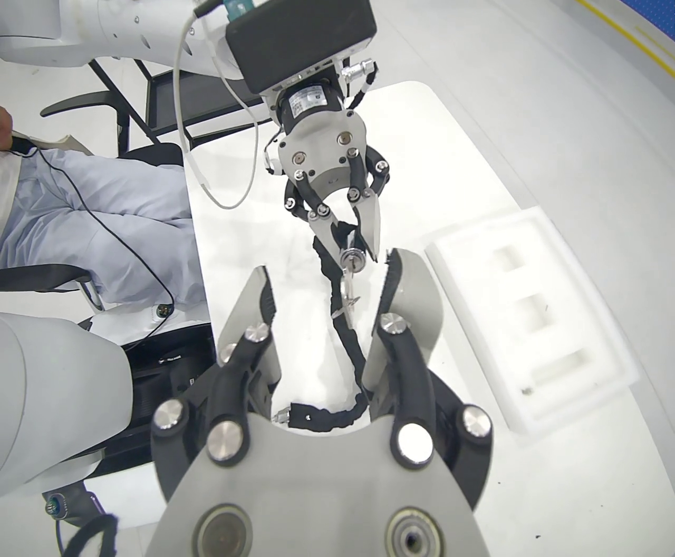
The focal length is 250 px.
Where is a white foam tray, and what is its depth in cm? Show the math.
Position in the image: (549, 347)
Edge pixels: (489, 220), (581, 413)
Span in the image = √((581 - 489)² + (413 - 220)²) = 214 px
True span ≈ 31.7 cm
Distance = focal length · true span / span in the image = 250 · 31.7 / 214 = 37.0 cm
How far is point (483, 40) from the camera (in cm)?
146.9
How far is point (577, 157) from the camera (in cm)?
113.1
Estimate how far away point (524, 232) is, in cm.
41.6
